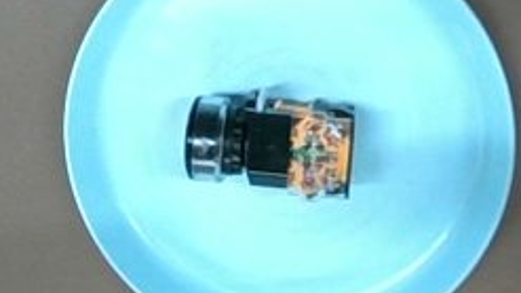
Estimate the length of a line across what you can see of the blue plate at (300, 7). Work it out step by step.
Physical span: about 18.6 cm
Edge pixels: (64, 134), (513, 134)
Span in pixels = 513 - 64 = 449 px
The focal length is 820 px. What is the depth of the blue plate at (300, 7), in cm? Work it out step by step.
Distance = focal length * physical span / span in pixels = 820 * 18.6 / 449 = 34.0 cm
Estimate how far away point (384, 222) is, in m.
0.353
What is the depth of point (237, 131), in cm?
32.6
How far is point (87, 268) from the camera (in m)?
0.373
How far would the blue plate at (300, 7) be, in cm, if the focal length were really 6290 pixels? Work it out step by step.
Distance = focal length * physical span / span in pixels = 6290 * 18.6 / 449 = 260.6 cm
